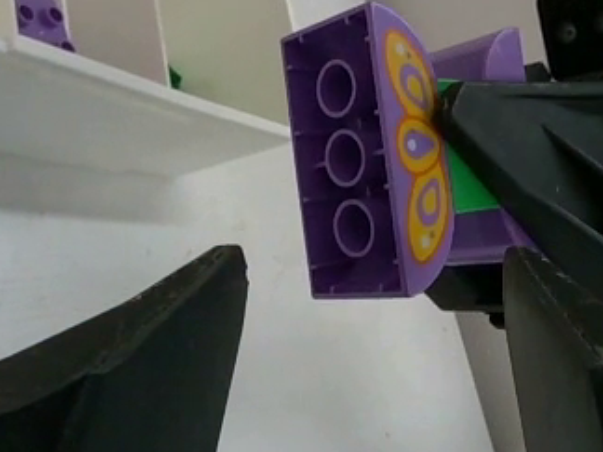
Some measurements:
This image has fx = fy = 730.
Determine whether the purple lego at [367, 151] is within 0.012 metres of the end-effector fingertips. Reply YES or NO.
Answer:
NO
